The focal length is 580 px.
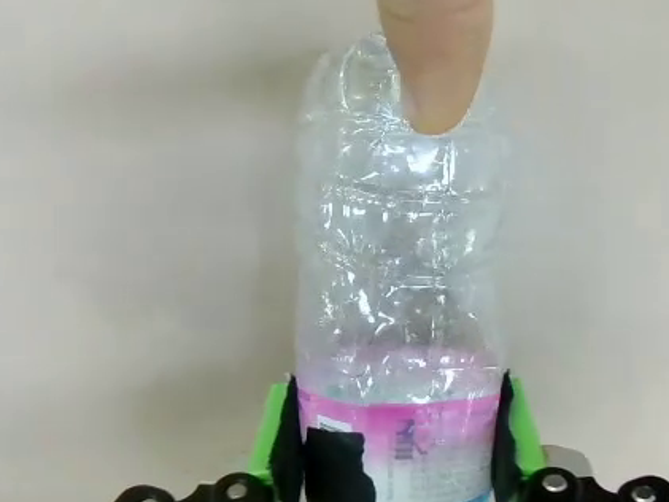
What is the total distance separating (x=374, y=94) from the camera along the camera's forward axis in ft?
0.418

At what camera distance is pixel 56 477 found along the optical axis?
171 millimetres

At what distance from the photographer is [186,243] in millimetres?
164

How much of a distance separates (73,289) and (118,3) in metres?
0.087

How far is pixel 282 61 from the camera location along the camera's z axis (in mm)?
158

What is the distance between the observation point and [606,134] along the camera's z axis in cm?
16.6

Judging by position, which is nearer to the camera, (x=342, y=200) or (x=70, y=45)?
(x=342, y=200)

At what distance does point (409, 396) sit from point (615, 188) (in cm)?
10.0

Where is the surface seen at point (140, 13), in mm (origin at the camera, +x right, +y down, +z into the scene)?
(-58, -70, 154)

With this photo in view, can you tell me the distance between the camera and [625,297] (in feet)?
0.570

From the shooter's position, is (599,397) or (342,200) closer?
(342,200)

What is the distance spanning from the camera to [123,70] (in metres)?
0.156

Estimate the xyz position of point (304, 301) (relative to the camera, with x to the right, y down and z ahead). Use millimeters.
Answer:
(-7, 12, 138)

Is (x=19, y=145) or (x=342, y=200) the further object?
(x=19, y=145)

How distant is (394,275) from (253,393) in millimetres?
67

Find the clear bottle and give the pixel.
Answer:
(398,256)

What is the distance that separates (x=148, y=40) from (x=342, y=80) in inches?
2.60

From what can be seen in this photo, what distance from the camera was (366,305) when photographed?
5.17 inches
